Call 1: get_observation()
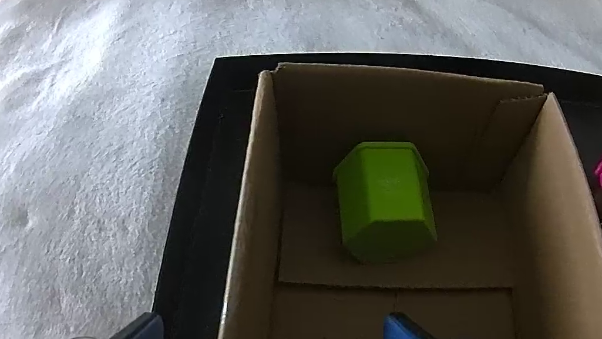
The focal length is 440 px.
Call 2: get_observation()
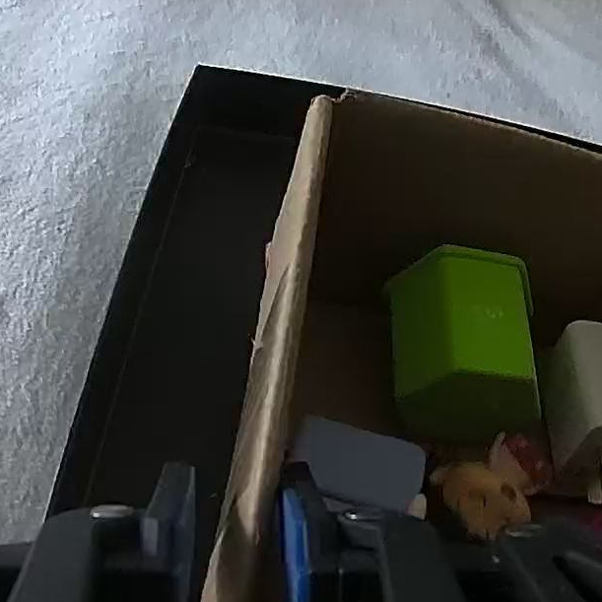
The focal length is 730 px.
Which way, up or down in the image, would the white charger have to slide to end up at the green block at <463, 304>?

Up

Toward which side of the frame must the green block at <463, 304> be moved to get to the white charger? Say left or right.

Right

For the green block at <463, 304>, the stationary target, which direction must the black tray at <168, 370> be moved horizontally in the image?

Right

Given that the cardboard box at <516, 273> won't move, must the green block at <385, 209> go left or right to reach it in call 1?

Right

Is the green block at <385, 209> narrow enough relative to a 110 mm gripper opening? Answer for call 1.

Yes

